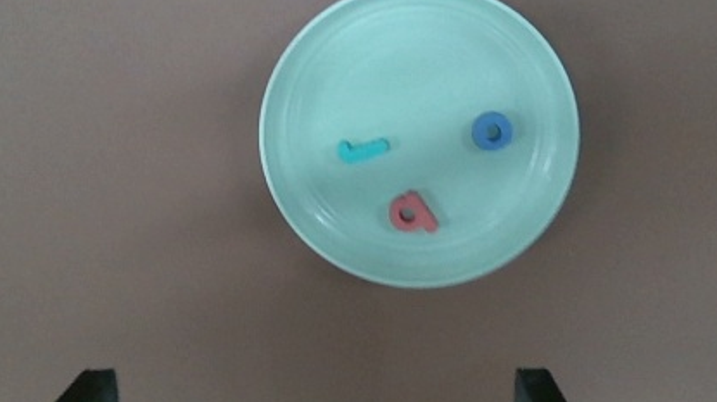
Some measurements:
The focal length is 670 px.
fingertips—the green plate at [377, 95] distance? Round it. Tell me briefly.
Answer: I'd put it at 28 cm.
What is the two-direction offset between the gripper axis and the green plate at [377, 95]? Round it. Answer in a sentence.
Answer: It's 2 cm to the right and 6 cm up in the gripper's frame.
